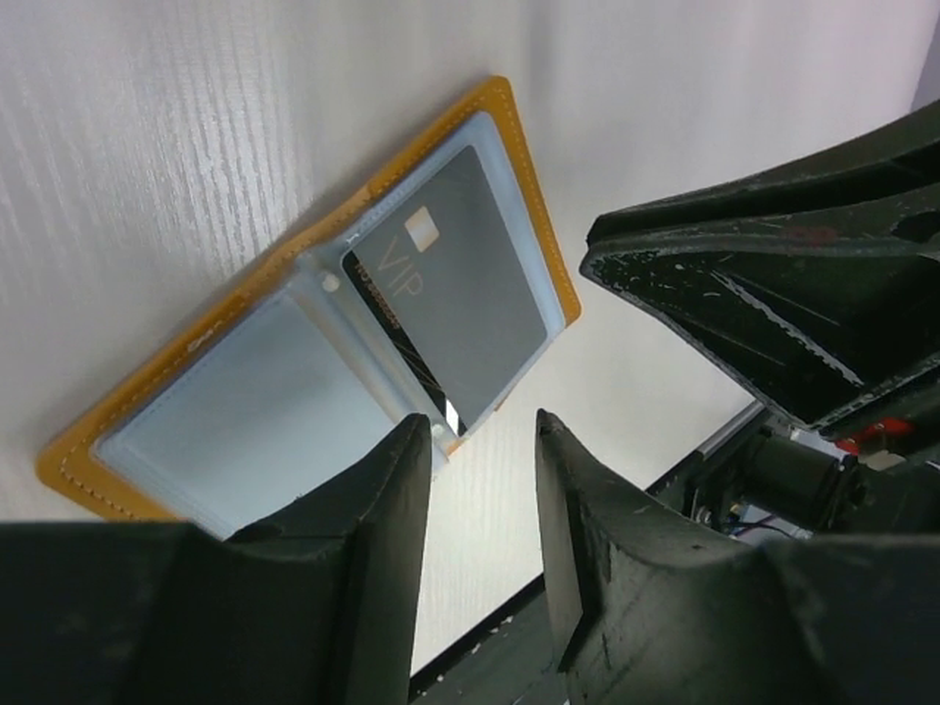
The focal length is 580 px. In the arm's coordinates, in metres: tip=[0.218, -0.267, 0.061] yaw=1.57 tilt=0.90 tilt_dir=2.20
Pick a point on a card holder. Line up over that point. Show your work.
Card holder: at (419, 300)
Spot straight below the gripper: (392, 383)
Error right in the picture ~ 0.010 m
Error up in the picture ~ 0.024 m
Picture right, in the arm's axes = (cos(yaw), sin(yaw)) = (cos(1.57), sin(1.57)) = (0.001, 1.000)
Picture up, in the arm's axes = (-sin(yaw), cos(yaw)) = (-1.000, 0.001)
Move = error right * picture right + error up * picture up = 0.010 * (0.001, 1.000) + 0.024 * (-1.000, 0.001) = (-0.024, 0.010) m
New position = tip + move = (0.218, -0.267) + (-0.024, 0.010) = (0.194, -0.257) m
Distance to move = sqrt((-0.024)**2 + 0.010**2) = 0.026 m
Lined up before moving (within 0.02 m)? 0.026 >= 0.02, so no
